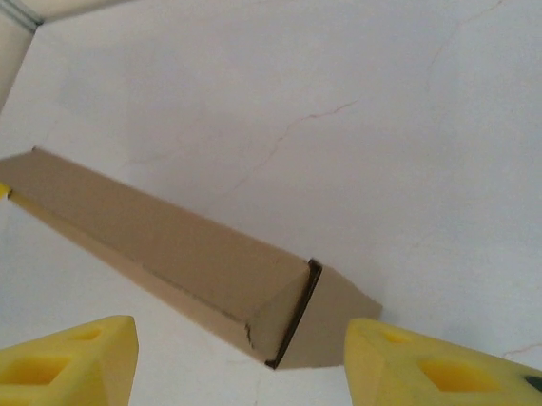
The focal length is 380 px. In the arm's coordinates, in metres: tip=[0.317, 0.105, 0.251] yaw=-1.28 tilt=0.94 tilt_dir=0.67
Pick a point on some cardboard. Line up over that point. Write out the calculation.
Cardboard: at (282, 307)
Where the gripper would land: (380, 345)
Offset right in the picture ≈ -0.016 m
Offset up in the picture ≈ 0.014 m
Picture right, in the arm's axes = (cos(yaw), sin(yaw)) = (cos(-1.28), sin(-1.28)) = (0.287, -0.958)
Picture up, in the arm's axes = (-sin(yaw), cos(yaw)) = (0.958, 0.287)
Move = offset right × picture right + offset up × picture up = -0.016 × (0.287, -0.958) + 0.014 × (0.958, 0.287) = (0.009, 0.019) m
Target = tip + move = (0.317, 0.105) + (0.009, 0.019) = (0.326, 0.124) m
Length of the move = √(0.009² + 0.019²) = 0.021 m
Lined up to begin with (within 0.02 m)? 0.021 ≥ 0.02, so no
